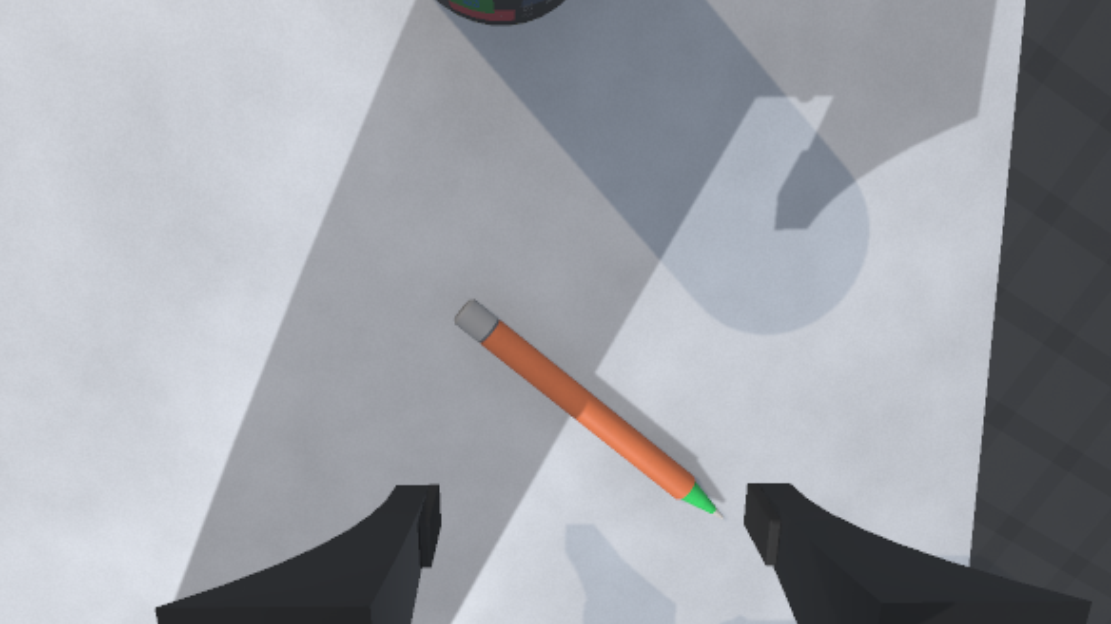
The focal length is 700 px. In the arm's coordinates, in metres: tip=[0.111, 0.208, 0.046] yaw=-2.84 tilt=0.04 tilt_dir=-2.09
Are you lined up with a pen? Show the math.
Pen: pixel (581, 404)
Spot straight below the gripper: (569, 403)
Gap right in the picture ≈ 0.004 m
Gap up in the picture ≈ 0.000 m
Picture right, in the arm's axes = (cos(yaw), sin(yaw)) = (cos(-2.84), sin(-2.84)) = (-0.955, -0.297)
Picture up, in the arm's axes = (-sin(yaw), cos(yaw)) = (0.297, -0.955)
Move = gap right × picture right + gap up × picture up = 0.004 × (-0.955, -0.297) + 0.000 × (0.297, -0.955) = (-0.004, -0.001) m
New position = tip + move = (0.111, 0.208) + (-0.004, -0.001) = (0.107, 0.207) m
Distance to move = √((-0.004)² + (-0.001)²) = 0.004 m
Lined up (within 0.02 m)? 0.004 < 0.02, so yes
